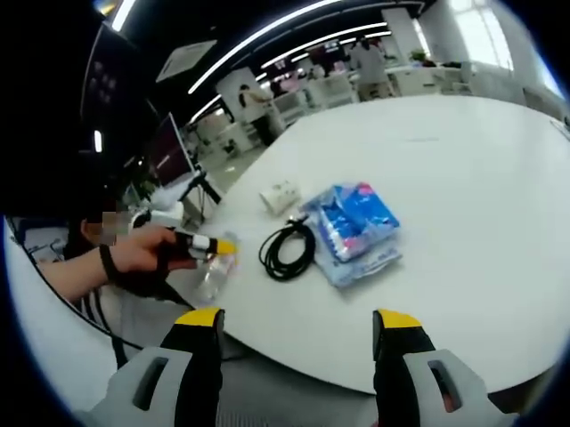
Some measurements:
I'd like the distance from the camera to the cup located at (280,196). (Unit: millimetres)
413 millimetres.
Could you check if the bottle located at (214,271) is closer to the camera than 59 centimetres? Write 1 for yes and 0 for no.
1
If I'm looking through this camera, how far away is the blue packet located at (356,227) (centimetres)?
27.2 centimetres.
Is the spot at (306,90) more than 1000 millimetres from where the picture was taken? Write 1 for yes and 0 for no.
1
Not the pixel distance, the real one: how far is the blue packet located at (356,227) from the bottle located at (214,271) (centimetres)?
32.6 centimetres.
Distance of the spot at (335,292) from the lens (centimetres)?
25.0 centimetres.
